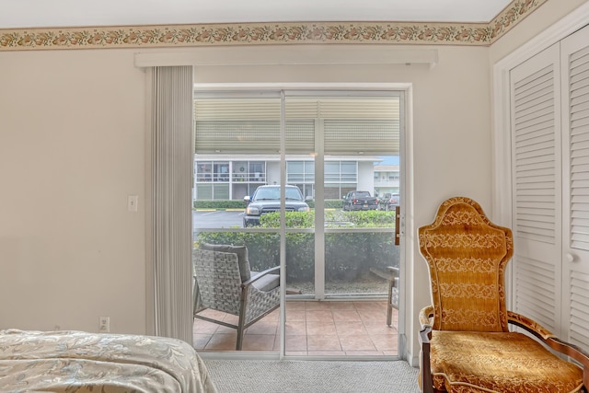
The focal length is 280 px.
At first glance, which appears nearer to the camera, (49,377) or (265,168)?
(49,377)

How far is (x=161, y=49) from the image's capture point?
2170 millimetres

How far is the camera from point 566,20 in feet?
5.03

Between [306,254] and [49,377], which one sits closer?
[49,377]

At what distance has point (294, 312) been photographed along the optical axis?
2361 millimetres

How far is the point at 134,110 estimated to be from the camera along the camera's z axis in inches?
85.2

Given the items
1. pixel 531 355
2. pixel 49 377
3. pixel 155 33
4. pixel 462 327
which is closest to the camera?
pixel 49 377

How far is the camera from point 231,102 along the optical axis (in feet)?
7.70

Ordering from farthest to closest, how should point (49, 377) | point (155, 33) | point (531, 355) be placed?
point (155, 33) > point (531, 355) > point (49, 377)

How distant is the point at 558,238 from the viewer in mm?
1649

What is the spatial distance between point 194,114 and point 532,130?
8.02 feet

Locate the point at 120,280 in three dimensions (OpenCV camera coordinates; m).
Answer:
(-1.36, 0.65, 2.16)

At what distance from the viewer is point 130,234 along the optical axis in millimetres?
2158

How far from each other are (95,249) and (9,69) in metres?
1.57

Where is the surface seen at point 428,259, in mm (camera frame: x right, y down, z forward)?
(899, 420, 1866)

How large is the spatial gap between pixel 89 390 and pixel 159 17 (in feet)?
7.52

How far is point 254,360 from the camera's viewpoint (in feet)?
7.41

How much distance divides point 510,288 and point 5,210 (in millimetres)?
3882

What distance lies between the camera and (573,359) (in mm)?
1428

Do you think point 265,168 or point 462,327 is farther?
point 265,168

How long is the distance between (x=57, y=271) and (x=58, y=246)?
202 millimetres

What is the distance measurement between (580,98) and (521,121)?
38cm

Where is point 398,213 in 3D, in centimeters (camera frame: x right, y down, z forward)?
(85, 14, 228)
